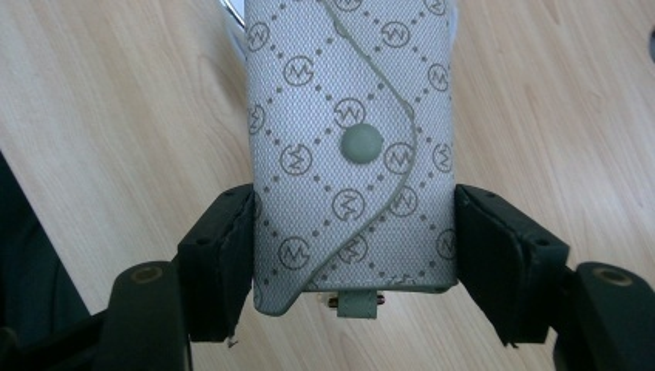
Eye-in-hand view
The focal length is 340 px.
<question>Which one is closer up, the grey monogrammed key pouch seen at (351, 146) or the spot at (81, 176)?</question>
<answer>grey monogrammed key pouch seen at (351, 146)</answer>
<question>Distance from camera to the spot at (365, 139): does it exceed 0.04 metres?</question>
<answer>Yep.</answer>
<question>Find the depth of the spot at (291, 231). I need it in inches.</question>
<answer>3.3</answer>
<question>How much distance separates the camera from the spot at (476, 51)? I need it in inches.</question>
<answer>10.5</answer>
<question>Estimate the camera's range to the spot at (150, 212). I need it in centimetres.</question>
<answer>21.6</answer>
